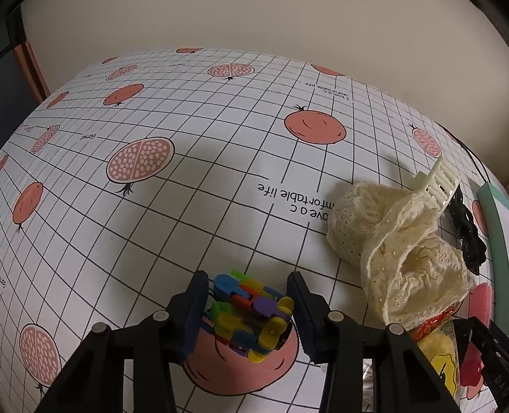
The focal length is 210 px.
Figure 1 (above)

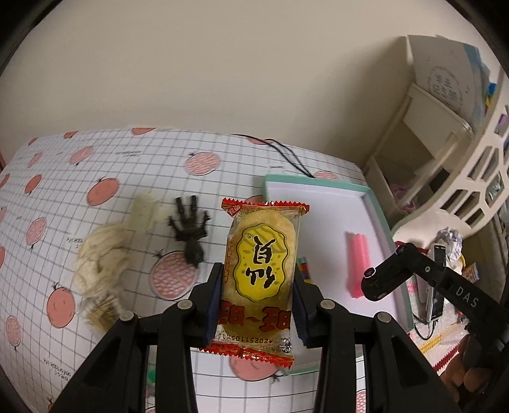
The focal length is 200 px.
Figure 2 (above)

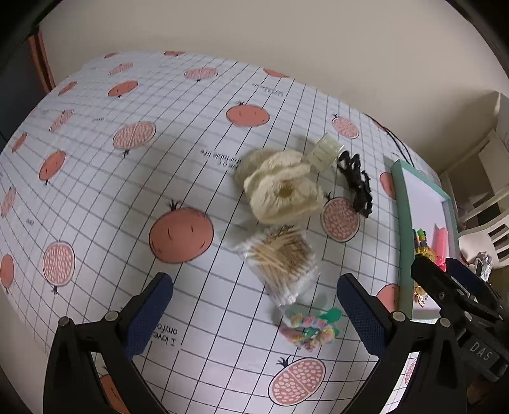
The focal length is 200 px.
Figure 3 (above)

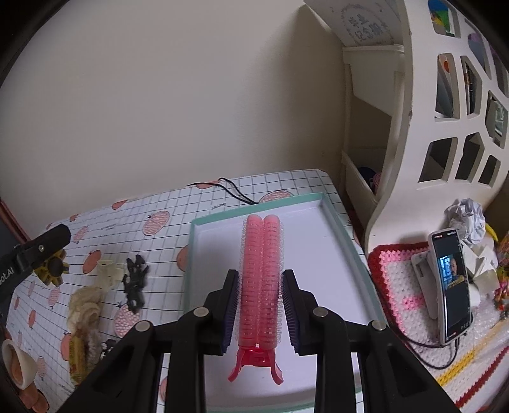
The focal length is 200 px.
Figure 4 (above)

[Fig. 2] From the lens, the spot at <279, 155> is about 0.40 m away.
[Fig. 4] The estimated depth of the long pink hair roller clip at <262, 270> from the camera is 0.12 m.
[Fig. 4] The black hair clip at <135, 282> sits 0.25 m from the camera.
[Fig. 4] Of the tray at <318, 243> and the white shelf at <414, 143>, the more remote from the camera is the tray.
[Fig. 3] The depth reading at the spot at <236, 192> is 0.23 m.
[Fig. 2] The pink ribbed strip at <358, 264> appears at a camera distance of 0.26 m.
